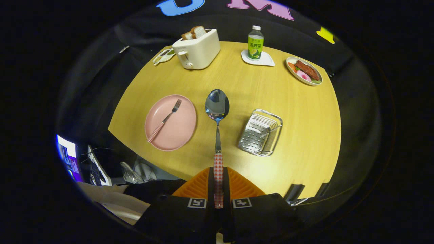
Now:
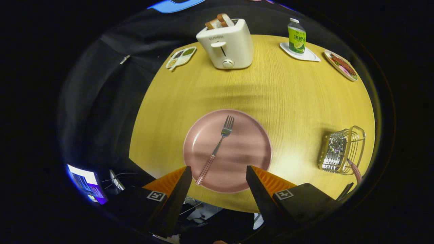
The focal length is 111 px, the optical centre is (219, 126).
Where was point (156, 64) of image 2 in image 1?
[147, 56]
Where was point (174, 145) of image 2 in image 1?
[142, 118]
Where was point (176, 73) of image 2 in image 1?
[158, 67]
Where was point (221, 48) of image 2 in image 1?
[185, 55]
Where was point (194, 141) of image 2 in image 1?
[154, 113]
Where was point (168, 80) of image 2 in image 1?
[151, 72]
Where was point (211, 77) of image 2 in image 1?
[178, 74]
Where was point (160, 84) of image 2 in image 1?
[145, 74]
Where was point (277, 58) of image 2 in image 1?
[233, 62]
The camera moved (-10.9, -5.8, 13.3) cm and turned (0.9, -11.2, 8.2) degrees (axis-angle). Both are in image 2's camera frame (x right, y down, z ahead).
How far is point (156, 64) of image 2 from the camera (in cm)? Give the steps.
Same point in image 1: (147, 56)
Lens distortion: too large to triangulate
Estimated depth ≈ 69.6 cm
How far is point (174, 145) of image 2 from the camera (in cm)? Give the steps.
Same point in image 1: (142, 118)
Lens distortion: too large to triangulate
Estimated depth ≈ 30.8 cm
